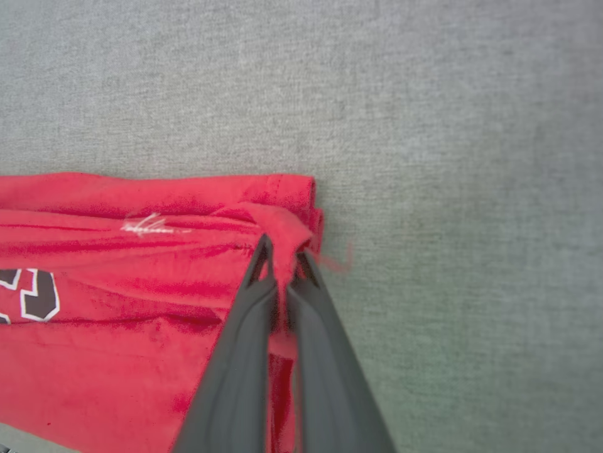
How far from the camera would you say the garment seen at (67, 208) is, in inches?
roughly 5.8 in
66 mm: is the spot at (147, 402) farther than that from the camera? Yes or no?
yes
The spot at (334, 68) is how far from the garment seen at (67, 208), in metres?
roughly 0.146 m
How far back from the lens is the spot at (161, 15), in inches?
roughly 5.9 in
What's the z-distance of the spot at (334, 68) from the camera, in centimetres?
roughly 12.6 cm
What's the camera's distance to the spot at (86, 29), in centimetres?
roughly 16.1 cm
